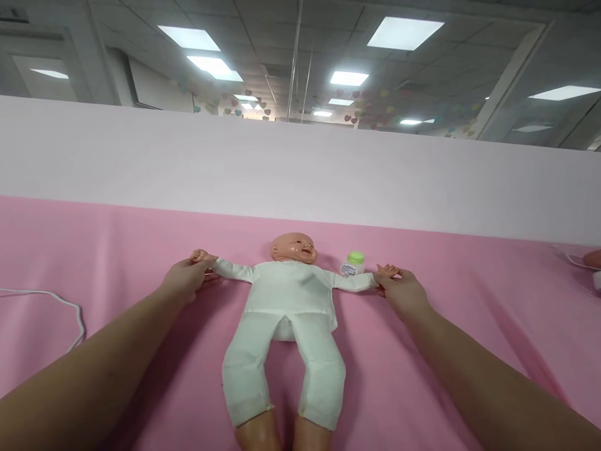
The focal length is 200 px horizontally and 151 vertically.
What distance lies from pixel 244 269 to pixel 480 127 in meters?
2.76

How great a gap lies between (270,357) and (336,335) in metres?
0.12

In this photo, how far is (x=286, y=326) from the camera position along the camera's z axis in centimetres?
32.6

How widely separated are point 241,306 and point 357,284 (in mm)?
259

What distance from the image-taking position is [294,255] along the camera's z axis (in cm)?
46.9

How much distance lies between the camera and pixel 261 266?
0.46m

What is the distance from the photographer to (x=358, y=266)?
19.93 inches

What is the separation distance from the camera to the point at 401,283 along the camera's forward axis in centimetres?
41.1

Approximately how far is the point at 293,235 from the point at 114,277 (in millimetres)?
437

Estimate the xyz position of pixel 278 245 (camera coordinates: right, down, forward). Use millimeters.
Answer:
(-56, 65, 494)

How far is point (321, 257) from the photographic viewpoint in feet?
2.02

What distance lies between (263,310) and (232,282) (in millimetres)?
168

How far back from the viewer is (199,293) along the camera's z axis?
1.416 feet

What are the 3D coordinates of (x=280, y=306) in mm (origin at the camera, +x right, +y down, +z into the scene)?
(-36, 188, 347)

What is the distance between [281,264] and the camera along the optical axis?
1.494ft

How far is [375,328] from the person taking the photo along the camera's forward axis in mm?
382

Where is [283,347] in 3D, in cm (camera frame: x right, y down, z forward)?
(-2.8, 26.9, 33.3)

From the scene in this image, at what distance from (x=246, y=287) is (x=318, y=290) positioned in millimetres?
173
